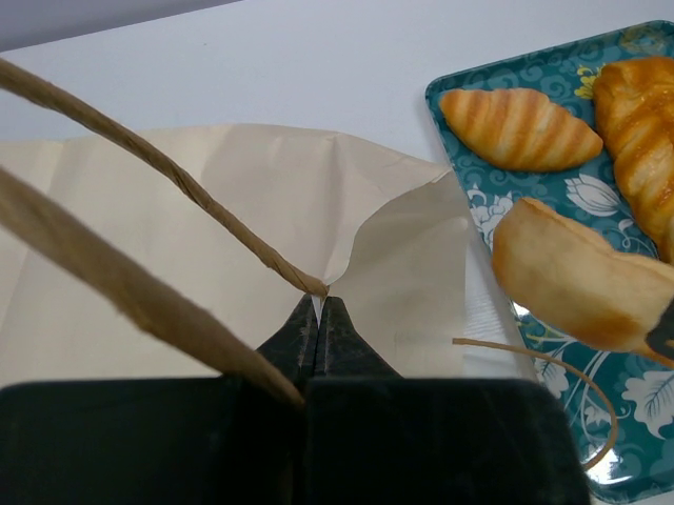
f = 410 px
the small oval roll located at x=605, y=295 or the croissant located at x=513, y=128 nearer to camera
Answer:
the small oval roll
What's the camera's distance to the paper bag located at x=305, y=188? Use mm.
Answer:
approx. 324 millimeters
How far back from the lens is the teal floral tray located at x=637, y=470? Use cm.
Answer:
approx. 29.9 centimeters
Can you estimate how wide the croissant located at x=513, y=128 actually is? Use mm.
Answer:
approx. 67 millimeters
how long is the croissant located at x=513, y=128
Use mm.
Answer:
approx. 116 millimeters
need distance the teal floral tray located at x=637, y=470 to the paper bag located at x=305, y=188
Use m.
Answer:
approx. 0.324 meters
